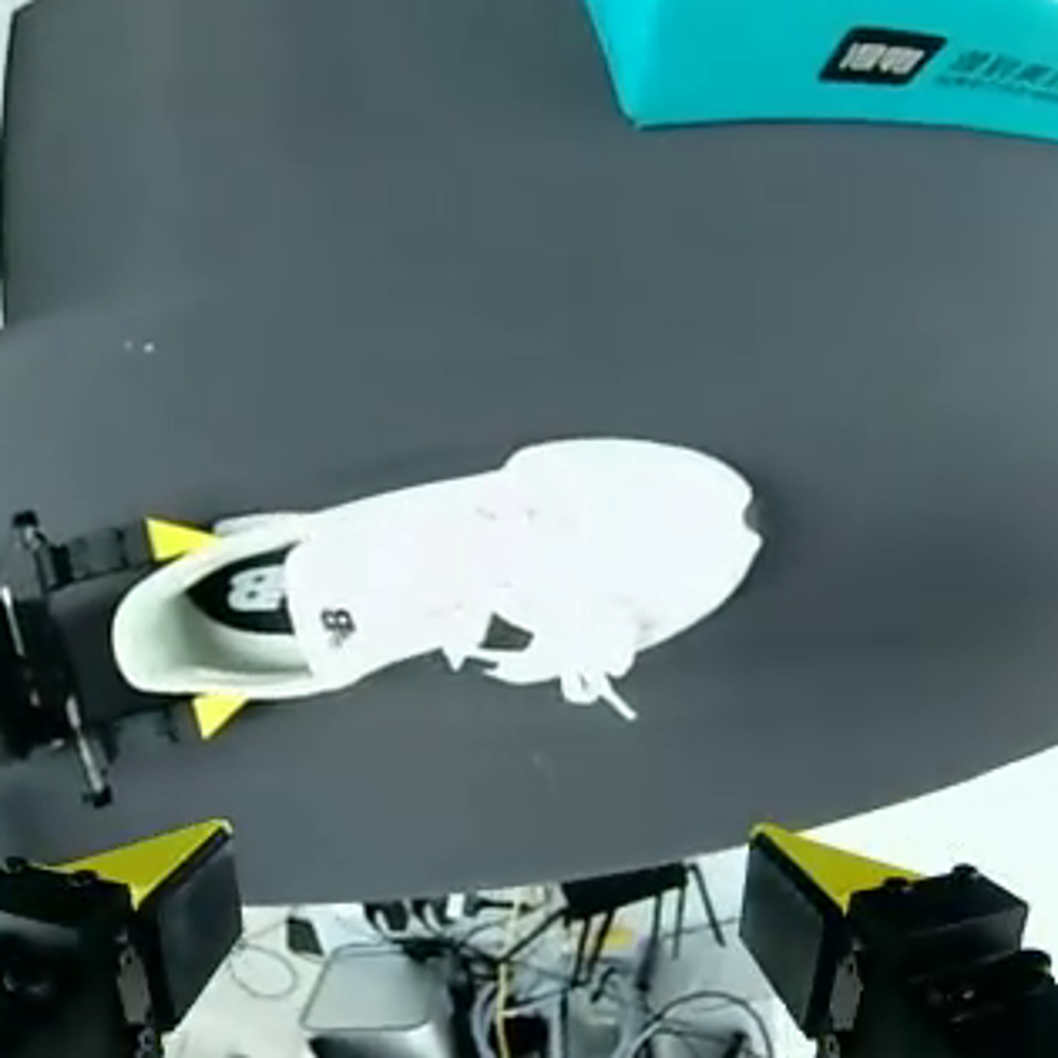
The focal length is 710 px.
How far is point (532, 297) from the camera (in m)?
0.344
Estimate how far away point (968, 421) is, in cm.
33.4
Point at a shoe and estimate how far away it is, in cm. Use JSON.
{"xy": [539, 569], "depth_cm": 28.7}
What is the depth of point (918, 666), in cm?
35.8
